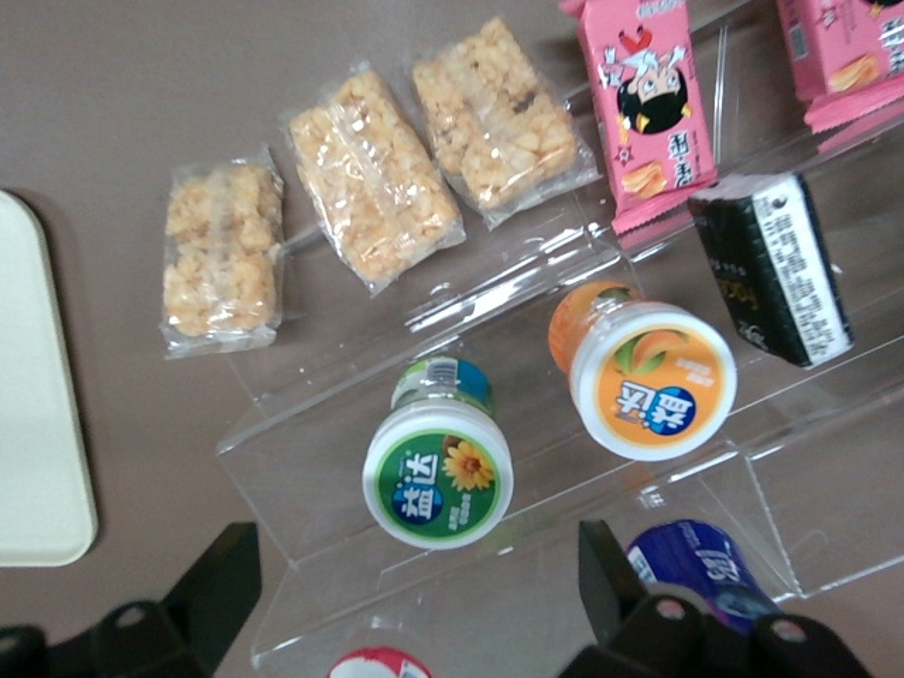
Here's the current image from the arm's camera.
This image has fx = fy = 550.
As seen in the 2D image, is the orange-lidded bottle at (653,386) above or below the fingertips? Above.
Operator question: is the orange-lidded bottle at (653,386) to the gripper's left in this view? No.
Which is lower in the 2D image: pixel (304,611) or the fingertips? Pixel (304,611).
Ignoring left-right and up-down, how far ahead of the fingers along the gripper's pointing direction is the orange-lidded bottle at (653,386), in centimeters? 3.5 centimeters.
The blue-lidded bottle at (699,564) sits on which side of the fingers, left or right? Right.
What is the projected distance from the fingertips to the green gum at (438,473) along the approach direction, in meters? 0.040 meters.
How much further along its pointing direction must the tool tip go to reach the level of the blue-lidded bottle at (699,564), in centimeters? 3.5 centimeters.
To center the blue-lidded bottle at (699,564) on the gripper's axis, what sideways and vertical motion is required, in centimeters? 9.6 centimeters to the right, then 3.1 centimeters down.
